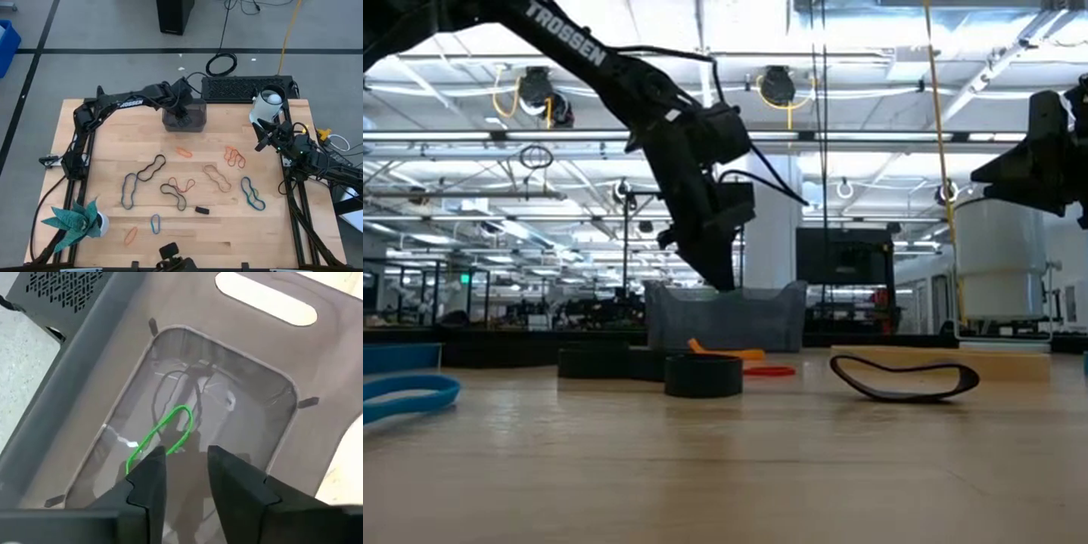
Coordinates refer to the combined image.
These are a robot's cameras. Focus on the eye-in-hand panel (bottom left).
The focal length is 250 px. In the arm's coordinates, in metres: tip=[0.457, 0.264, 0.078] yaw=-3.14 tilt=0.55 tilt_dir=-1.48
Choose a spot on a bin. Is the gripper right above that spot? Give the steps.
Bin: pixel (342, 401)
Spot straight below the gripper: (182, 455)
Offset right in the picture ≈ 0.118 m
Offset up in the picture ≈ 0.039 m
Picture right, in the arm's axes = (cos(yaw), sin(yaw)) = (cos(-3.14), sin(-3.14)) = (-1.000, -0.002)
Picture up, in the arm's axes = (-sin(yaw), cos(yaw)) = (0.002, -1.000)
Move = offset right * picture right + offset up * picture up = 0.118 * (-1.000, -0.002) + 0.039 * (0.002, -1.000) = (-0.118, -0.039) m
New position = tip + move = (0.457, 0.264) + (-0.118, -0.039) = (0.339, 0.225) m
Distance to move = sqrt((-0.118)^2 + (-0.039)^2) = 0.124 m
Lined up (within 0.02 m)? 0.124 >= 0.02, so no
